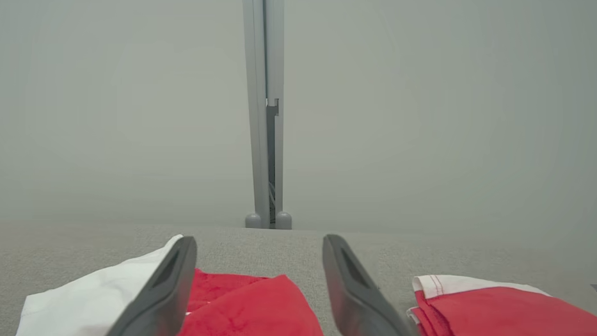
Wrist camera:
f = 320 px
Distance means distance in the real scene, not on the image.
I'd like to know the distance between pixel (x=276, y=242) and pixel (x=0, y=56).
Answer: Around 73.0 cm
how far pixel (x=555, y=12) from pixel (x=516, y=239)
Answer: Around 45.5 cm
Who's farther from the camera here, pixel (x=0, y=56) or pixel (x=276, y=242)?
Answer: Pixel (x=0, y=56)
Looking at this photo, would you say pixel (x=516, y=239) is nearer to the camera than pixel (x=78, y=46)?
Answer: No
